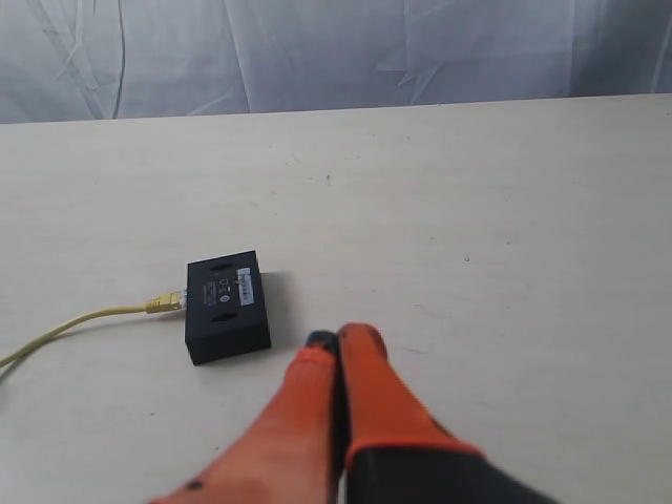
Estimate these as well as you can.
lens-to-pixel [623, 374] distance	316 millimeters
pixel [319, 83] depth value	792 millimeters
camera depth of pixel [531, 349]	336 millimeters
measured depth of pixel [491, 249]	422 millimeters
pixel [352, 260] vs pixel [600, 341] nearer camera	Pixel [600, 341]
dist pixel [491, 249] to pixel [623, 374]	136 millimeters
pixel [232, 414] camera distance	315 millimeters
